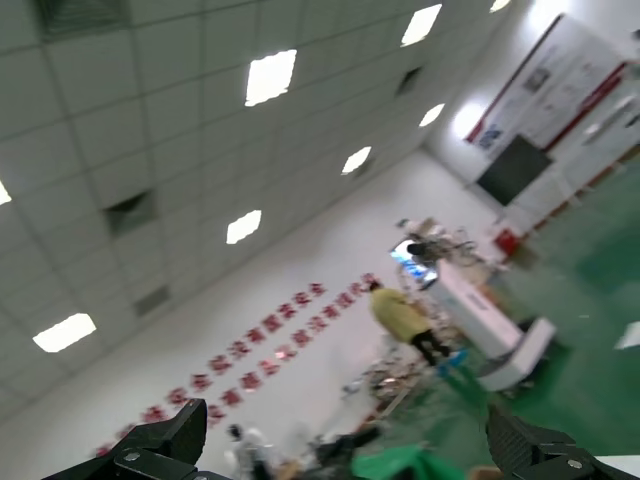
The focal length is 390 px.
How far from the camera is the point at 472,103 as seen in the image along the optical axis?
8.45m

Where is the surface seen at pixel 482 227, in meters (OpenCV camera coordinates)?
(3.675, -0.346, 8.967)

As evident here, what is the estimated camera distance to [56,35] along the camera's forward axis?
2395mm

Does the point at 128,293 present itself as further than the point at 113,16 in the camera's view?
Yes

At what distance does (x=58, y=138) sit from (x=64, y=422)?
4394 mm

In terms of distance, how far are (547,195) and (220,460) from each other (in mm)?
7435

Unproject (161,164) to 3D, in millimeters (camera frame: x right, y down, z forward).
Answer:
(-1598, -777, 3886)

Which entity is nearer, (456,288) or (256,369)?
(456,288)

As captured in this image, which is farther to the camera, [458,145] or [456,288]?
[458,145]

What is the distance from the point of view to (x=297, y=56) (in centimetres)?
415.6

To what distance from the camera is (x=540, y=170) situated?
737.9 centimetres

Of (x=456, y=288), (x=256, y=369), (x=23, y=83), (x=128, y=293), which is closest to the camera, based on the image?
(x=23, y=83)

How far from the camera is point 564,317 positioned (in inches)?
141.79

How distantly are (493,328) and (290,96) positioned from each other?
3.30 metres

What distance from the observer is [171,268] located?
18.020 ft

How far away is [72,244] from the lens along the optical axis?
12.494 feet

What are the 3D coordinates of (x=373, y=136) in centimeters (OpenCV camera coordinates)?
(93.6, -193.7, 715.6)

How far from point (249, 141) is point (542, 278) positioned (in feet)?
13.68

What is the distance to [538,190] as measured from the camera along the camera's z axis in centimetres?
771.3

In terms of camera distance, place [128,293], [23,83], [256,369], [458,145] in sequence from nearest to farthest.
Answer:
[23,83], [128,293], [256,369], [458,145]

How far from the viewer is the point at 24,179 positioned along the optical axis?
2967 millimetres

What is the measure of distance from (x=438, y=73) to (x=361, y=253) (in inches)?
144.24

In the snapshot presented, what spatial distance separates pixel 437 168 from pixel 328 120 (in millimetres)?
4846
